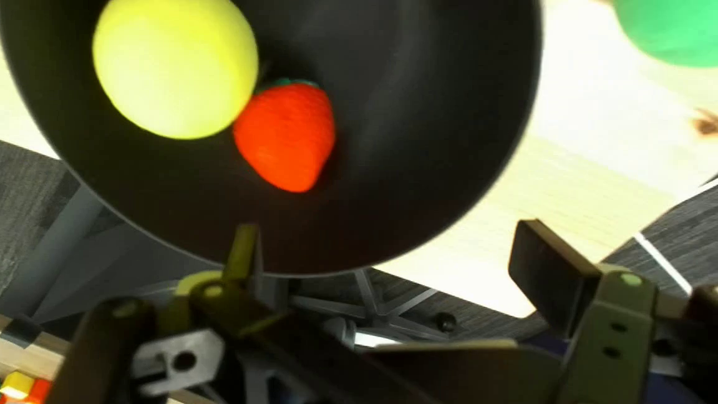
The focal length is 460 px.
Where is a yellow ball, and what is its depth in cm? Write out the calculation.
Position in the image: (173, 50)
Edges: (95, 69), (257, 69)
Apparent size = 257 - 95 = 162 px
Physical size ≈ 5.8 cm
Depth = focal length * physical size / apparent size = 460 * 5.8 / 162 = 16.5 cm
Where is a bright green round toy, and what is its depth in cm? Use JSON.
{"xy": [669, 27], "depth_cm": 14.0}
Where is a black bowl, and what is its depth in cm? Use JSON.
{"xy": [422, 64], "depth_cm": 19.1}
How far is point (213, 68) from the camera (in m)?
0.164
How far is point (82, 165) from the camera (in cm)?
19.8
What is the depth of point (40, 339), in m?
0.761
